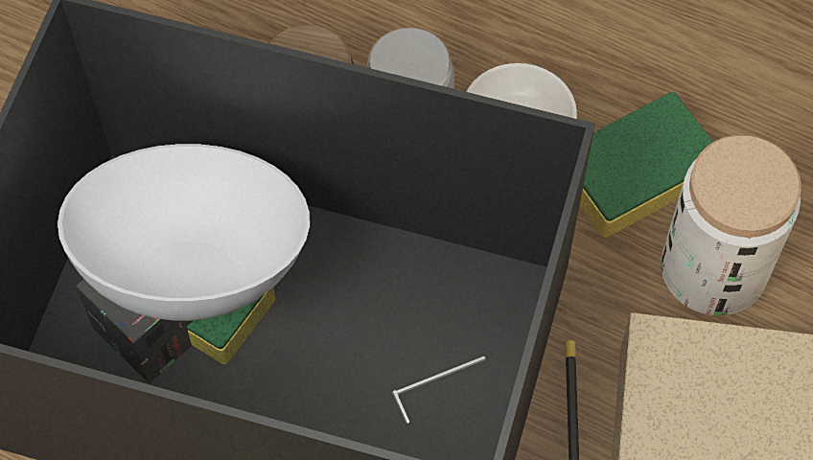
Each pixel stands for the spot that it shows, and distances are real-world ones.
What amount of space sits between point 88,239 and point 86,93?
0.132m

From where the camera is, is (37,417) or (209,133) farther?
(209,133)

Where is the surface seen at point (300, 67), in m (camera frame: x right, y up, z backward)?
(-0.072, 0.110, -1.125)

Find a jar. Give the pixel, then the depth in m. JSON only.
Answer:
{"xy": [731, 224], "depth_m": 1.141}

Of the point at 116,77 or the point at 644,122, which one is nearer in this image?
the point at 116,77

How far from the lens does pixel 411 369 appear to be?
49.02 inches

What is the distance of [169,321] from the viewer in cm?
119.2

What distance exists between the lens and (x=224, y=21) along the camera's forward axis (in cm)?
139.1

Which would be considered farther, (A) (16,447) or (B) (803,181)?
(B) (803,181)

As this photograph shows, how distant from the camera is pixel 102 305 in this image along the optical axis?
3.881 ft

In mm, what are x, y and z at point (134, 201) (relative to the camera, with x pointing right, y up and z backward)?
(-197, 20, -1199)

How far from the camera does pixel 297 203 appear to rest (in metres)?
1.169

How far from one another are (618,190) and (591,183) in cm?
2.2

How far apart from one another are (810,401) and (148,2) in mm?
636

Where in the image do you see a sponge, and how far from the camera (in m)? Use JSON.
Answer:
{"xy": [640, 163], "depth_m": 1.288}

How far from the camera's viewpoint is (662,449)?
1.152 m

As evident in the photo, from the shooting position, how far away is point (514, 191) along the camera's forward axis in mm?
1192

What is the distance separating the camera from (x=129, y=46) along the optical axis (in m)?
1.166

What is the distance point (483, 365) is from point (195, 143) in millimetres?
278
